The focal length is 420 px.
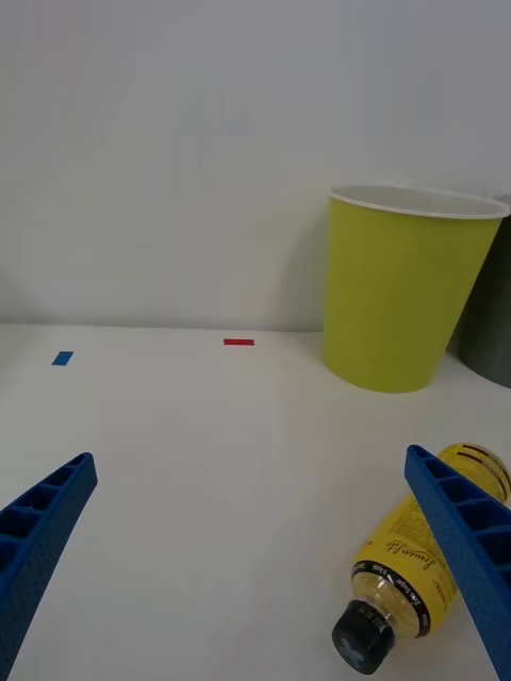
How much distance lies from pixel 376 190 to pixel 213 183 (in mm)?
223

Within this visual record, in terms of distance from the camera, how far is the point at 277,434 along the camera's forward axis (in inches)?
17.80

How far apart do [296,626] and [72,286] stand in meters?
0.53

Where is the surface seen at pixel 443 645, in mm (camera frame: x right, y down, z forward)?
(123, 197, 270)

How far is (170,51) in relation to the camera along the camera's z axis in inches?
19.45

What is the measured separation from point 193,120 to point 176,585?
1.684 ft

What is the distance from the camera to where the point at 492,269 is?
537mm

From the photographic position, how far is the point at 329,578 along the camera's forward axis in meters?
0.31

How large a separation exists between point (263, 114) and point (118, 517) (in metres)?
0.49

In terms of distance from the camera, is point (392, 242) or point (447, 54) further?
point (447, 54)

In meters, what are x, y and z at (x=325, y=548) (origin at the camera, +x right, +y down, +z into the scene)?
(0.057, 0.163, 0.330)

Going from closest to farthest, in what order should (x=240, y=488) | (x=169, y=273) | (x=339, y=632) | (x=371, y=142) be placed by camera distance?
1. (x=339, y=632)
2. (x=240, y=488)
3. (x=371, y=142)
4. (x=169, y=273)

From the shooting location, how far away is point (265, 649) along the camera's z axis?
26.5 cm

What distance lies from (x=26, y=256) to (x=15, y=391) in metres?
0.21

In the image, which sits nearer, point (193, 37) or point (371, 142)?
point (193, 37)

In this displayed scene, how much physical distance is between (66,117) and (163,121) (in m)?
0.12

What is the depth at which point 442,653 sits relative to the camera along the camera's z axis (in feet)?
0.87

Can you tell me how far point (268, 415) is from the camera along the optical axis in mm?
483

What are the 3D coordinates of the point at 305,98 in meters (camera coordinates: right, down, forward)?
(0.064, -0.308, 0.523)

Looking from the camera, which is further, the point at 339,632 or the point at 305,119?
the point at 305,119

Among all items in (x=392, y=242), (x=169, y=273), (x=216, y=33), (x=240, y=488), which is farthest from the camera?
(x=169, y=273)

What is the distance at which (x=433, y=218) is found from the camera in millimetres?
407

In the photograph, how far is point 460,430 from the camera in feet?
1.57
